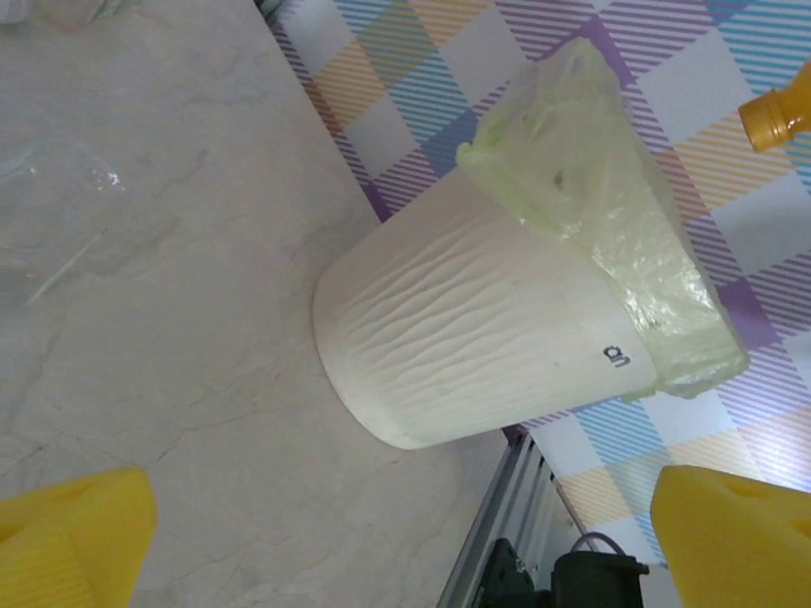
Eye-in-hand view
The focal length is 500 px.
Prompt: Which horizontal and vertical shift centers the end effector on the orange-labelled bottle at pixel (778, 114)?
A: right: 8.0 in / up: 1.9 in B: left: 8.0 in / up: 1.9 in C: left: 8.0 in / down: 1.9 in D: right: 8.0 in / down: 1.9 in
Response: A: right: 8.0 in / up: 1.9 in

Prompt: Is the orange-labelled bottle at pixel (778, 114) beyond where the jaws end up after a 5 in advance along their pointing direction?
A: No B: Yes
Response: B: Yes

